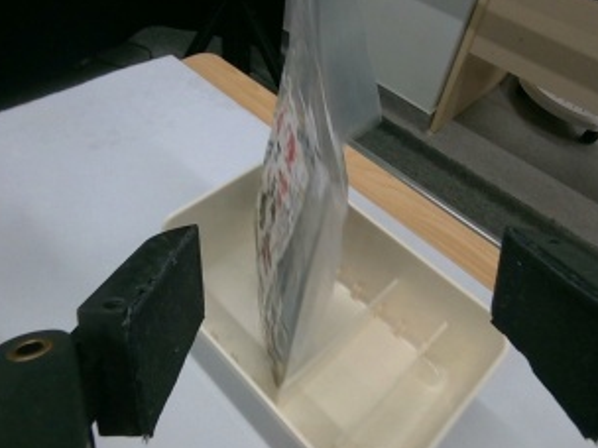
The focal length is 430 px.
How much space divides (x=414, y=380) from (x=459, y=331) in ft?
0.200

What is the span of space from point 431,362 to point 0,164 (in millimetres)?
474

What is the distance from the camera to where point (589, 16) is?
105.6cm

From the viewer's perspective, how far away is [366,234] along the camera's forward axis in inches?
13.35

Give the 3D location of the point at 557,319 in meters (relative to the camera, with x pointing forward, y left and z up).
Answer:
(0.075, -0.047, -0.017)

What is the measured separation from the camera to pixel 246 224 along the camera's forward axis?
0.393 metres

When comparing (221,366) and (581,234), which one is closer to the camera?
(221,366)

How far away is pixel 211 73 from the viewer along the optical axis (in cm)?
62.3

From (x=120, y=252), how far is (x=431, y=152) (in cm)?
129.9

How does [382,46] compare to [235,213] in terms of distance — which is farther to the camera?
[382,46]

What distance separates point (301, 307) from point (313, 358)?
118 millimetres

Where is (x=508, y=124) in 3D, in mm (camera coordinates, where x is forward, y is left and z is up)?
(1638, -820, 389)

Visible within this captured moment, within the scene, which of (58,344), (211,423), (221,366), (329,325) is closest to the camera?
(58,344)

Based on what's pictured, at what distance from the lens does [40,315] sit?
355 mm

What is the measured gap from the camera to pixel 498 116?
1667 millimetres

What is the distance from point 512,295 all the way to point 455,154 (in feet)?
5.002

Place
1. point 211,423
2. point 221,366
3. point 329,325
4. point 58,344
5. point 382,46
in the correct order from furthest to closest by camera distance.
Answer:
point 382,46 > point 329,325 > point 221,366 > point 211,423 > point 58,344

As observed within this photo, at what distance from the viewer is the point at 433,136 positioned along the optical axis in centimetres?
155.8

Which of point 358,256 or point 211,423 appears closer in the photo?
point 211,423

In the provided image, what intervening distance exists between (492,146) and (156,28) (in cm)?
142.3

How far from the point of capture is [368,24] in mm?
1472

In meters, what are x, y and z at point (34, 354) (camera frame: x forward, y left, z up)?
(0.063, 0.038, -0.019)

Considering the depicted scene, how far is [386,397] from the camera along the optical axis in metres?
0.331
